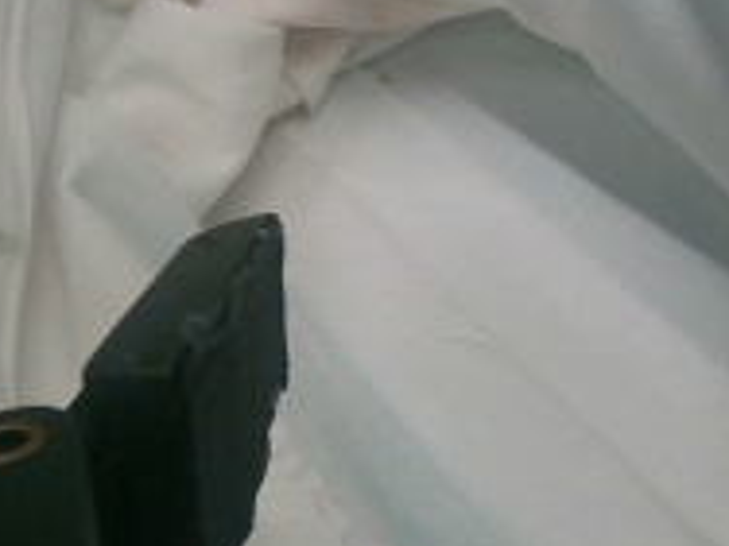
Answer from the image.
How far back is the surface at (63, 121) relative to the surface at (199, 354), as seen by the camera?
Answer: 13.9 centimeters
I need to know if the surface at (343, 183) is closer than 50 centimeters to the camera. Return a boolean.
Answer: true
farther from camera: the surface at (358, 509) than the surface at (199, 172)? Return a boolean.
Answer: false
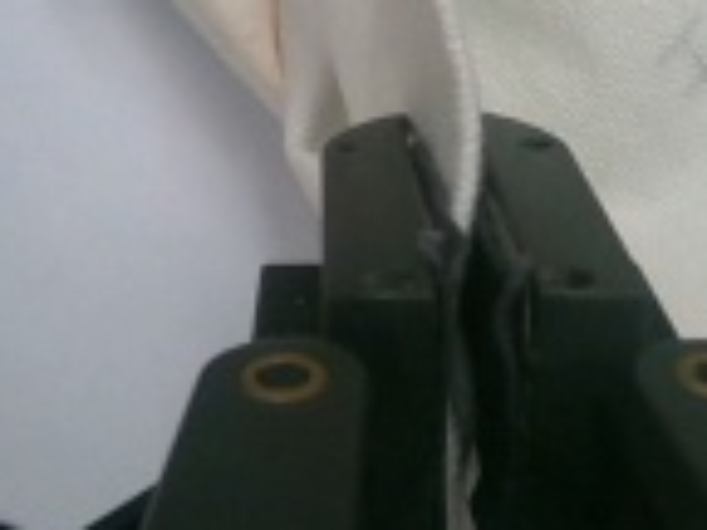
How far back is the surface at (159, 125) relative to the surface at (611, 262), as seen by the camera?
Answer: 9.0 centimeters
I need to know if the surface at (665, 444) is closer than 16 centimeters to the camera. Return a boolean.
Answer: true
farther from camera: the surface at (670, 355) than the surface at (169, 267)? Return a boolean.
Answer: false
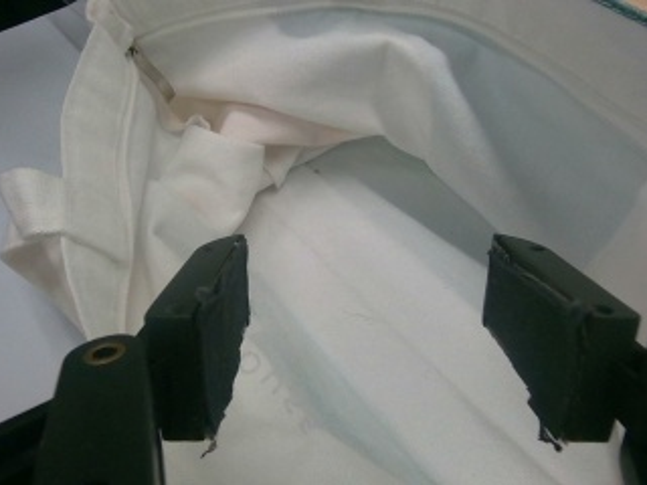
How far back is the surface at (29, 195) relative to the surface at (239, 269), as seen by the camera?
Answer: 4.9 centimeters
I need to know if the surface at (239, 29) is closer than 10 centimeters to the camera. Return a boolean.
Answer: false
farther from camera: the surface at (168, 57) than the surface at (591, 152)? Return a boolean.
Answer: true
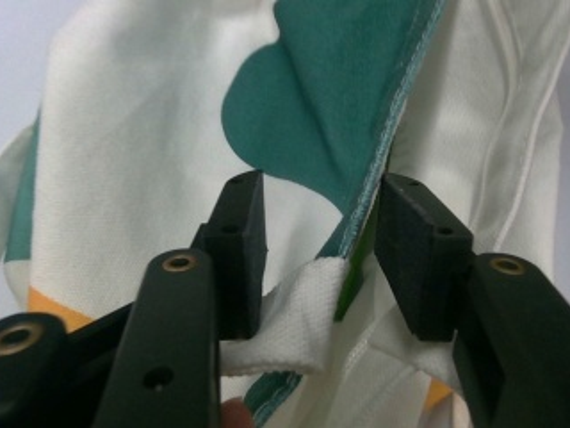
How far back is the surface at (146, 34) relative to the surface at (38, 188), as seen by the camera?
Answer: 3.8 centimeters
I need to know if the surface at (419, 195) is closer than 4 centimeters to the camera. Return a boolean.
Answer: false
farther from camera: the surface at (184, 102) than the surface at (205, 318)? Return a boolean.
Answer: true
